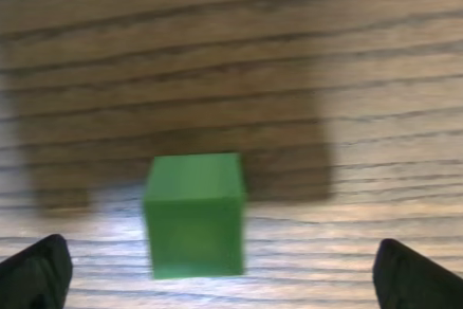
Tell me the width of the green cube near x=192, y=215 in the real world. About 2.6 cm, judging by the image.
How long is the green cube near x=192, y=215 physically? It comes to about 3.6 cm.
